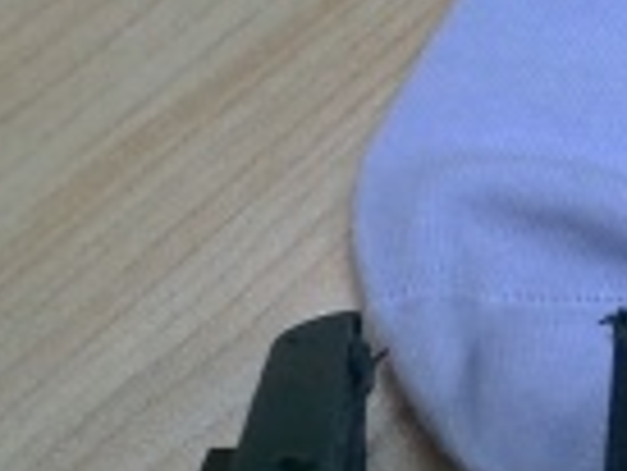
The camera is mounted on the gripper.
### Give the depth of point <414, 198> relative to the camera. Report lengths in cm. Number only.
12.3

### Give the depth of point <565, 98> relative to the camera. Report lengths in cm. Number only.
13.2

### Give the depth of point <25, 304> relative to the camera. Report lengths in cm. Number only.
12.2

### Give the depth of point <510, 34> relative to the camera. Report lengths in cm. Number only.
13.8

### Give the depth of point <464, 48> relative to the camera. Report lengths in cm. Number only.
13.7

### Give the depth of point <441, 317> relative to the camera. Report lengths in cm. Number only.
11.5

